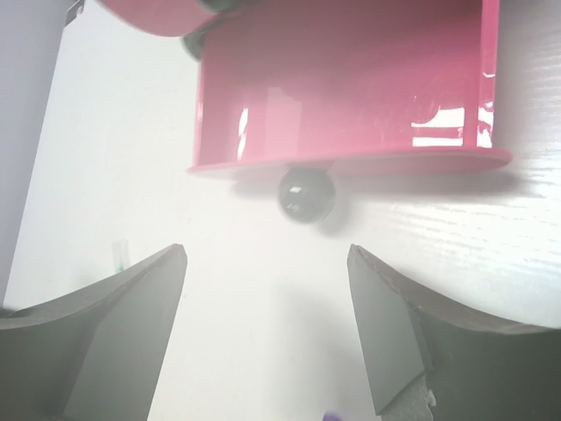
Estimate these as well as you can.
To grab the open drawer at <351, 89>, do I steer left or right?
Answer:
right
